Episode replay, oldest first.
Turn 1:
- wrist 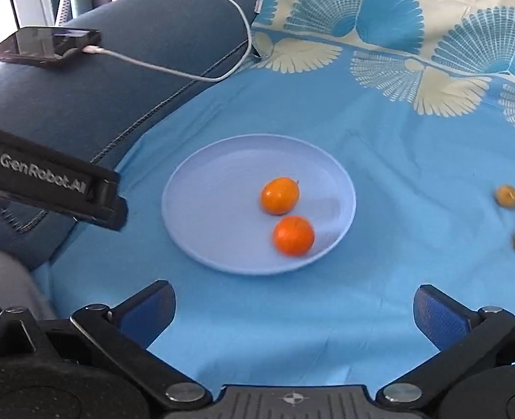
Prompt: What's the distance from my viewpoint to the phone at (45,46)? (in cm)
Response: 33.7 centimetres

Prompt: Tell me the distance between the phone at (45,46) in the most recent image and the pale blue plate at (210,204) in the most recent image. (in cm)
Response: 26.6 centimetres

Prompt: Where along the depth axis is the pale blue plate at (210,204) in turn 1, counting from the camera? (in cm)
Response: 37.9 centimetres

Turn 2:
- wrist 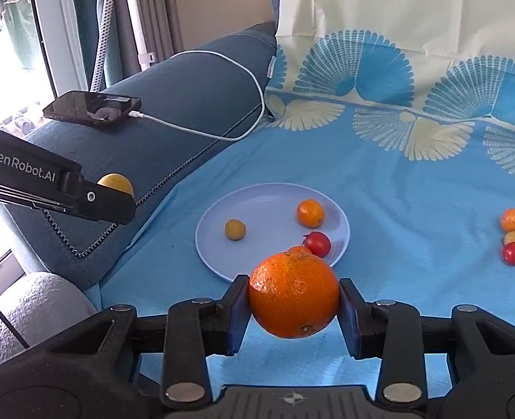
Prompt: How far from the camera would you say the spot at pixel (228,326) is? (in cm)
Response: 9.5 centimetres

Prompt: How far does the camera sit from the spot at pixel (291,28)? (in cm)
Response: 70.2 centimetres

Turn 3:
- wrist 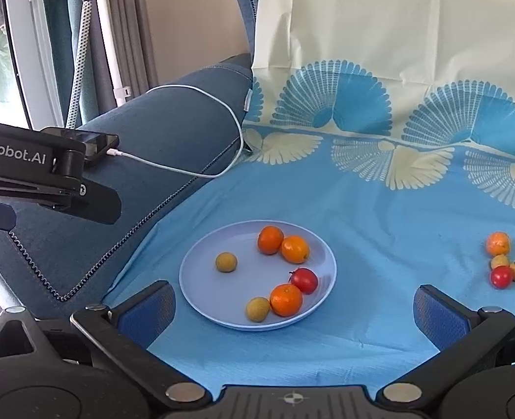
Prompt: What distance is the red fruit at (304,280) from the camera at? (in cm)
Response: 42.0 centimetres

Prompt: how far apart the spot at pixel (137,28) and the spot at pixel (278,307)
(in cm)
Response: 98.5 centimetres

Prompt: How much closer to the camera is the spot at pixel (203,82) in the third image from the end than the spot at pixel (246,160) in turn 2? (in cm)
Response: 9.5 centimetres

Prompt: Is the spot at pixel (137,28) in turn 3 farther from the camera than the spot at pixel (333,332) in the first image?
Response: Yes

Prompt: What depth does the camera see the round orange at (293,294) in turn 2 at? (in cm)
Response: 11.4 centimetres

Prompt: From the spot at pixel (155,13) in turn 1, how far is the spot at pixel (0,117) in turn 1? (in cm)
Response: 26.3 centimetres

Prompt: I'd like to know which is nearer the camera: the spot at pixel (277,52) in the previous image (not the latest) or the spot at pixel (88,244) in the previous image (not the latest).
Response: The spot at pixel (88,244) in the previous image (not the latest)

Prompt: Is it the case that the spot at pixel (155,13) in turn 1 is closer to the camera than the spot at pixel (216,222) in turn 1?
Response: No

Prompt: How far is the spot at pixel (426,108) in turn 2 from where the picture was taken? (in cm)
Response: 65.4 centimetres

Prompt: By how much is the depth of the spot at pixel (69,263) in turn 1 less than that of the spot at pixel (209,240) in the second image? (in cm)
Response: 12.9 centimetres

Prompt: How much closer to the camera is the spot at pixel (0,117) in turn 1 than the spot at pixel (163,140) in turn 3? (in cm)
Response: 26.7 centimetres

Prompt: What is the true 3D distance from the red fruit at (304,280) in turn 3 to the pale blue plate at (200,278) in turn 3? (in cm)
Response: 13.0 centimetres

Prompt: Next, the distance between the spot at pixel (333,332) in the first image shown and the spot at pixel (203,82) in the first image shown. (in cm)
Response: 41.4 centimetres

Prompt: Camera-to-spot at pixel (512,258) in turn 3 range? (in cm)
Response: 41.7 centimetres

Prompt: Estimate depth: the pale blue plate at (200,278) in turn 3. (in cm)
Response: 45.5 centimetres

